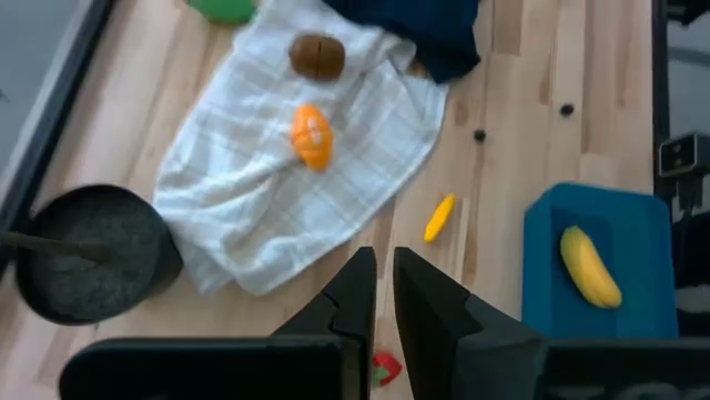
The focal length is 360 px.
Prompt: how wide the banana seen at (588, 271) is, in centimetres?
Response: 3.5 cm

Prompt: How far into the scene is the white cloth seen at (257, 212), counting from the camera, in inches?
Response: 15.2 in

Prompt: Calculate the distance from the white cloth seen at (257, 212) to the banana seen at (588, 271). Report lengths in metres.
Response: 0.362 m

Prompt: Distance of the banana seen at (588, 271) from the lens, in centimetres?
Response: 38.4 cm

